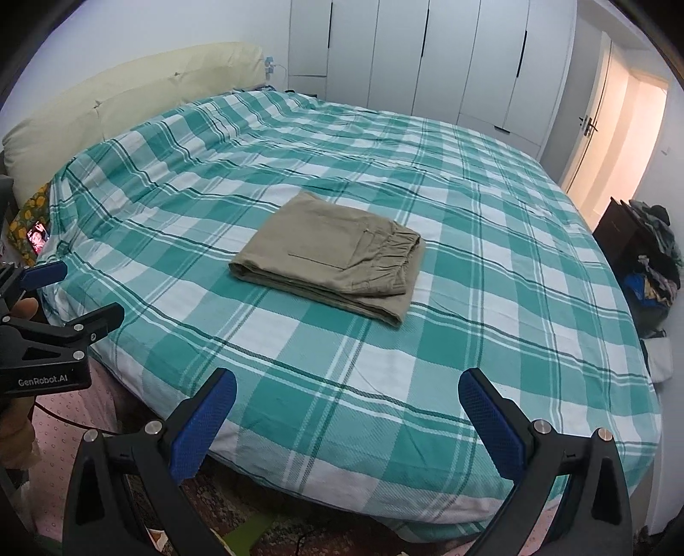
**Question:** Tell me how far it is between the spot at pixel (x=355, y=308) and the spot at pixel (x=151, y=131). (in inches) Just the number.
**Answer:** 34.4

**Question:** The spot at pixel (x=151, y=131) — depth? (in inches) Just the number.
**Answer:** 22.1

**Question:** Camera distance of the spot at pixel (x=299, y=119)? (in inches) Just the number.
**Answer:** 41.2

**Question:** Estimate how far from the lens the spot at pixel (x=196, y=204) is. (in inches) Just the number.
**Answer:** 22.2

